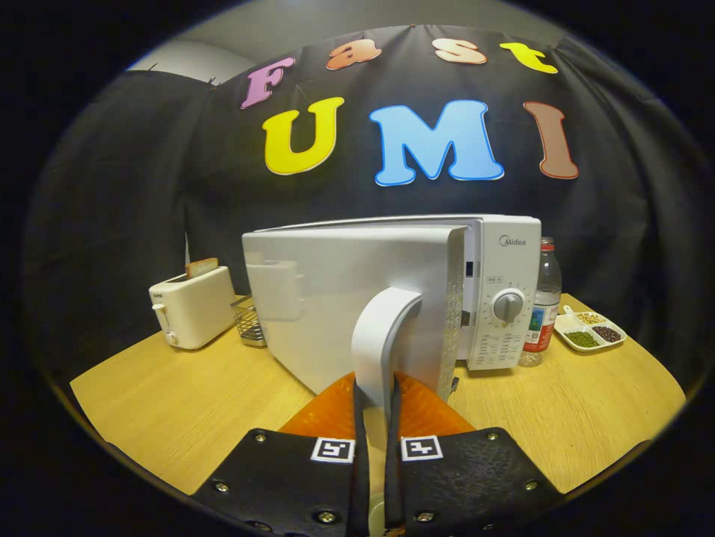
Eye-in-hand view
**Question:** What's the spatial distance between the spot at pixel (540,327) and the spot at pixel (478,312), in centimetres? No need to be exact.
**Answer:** 12 centimetres

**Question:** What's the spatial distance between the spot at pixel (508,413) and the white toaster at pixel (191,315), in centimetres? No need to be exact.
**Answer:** 59 centimetres

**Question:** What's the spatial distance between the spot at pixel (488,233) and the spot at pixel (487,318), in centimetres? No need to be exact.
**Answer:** 12 centimetres

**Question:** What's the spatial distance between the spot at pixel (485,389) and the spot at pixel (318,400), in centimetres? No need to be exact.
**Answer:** 27 centimetres

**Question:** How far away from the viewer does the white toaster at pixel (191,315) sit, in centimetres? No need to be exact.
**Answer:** 43 centimetres

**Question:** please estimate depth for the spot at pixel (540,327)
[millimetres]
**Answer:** 266 millimetres

